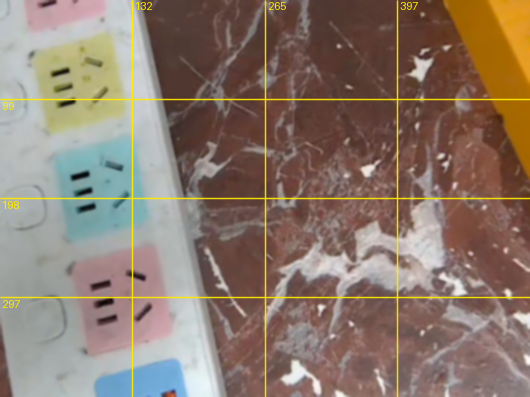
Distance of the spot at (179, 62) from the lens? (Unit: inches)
Maybe 9.9 inches.
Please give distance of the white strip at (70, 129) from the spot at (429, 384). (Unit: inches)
Somewhere around 7.1 inches.
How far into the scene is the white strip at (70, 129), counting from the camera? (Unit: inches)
8.5 inches or so.
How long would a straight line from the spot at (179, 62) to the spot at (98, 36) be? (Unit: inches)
My estimate is 1.7 inches.
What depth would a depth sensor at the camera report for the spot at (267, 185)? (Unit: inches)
That's 9.7 inches.
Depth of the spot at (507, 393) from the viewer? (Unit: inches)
Close to 9.4 inches.
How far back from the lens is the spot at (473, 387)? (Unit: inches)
9.4 inches, roughly.
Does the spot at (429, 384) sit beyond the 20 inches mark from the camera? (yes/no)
no
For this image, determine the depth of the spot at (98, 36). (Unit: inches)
The camera is 8.7 inches from the spot at (98, 36).
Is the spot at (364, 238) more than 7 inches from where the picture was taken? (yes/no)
yes
